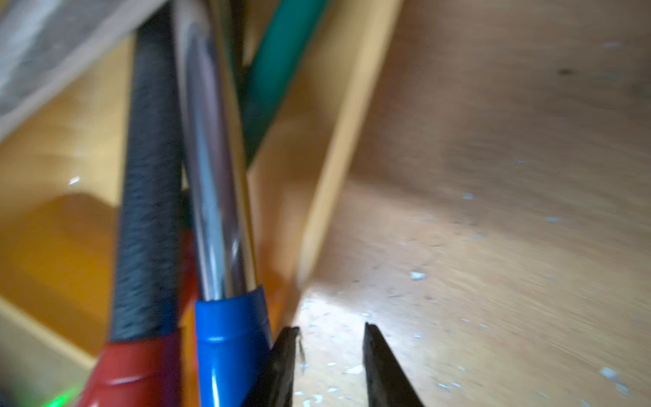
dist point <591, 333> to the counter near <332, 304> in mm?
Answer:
154
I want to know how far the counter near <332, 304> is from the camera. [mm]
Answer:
182
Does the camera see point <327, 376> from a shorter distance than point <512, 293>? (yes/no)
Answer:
no
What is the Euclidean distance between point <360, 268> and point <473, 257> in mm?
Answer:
71
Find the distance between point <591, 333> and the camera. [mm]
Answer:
149
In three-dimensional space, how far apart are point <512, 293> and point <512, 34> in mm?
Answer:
141
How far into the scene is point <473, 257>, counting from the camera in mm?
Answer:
157
